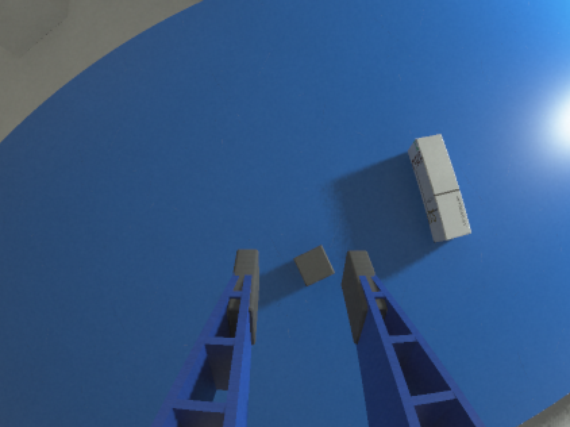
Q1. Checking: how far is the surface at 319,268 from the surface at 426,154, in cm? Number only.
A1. 12

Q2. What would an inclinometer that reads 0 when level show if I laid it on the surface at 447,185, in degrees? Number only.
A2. 0

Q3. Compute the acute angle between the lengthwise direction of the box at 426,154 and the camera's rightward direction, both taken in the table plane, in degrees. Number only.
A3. 77

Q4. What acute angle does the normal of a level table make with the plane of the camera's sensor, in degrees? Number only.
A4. 78

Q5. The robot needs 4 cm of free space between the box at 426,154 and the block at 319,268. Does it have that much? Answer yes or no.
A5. Yes

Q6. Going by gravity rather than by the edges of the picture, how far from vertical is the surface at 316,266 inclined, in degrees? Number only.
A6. 90

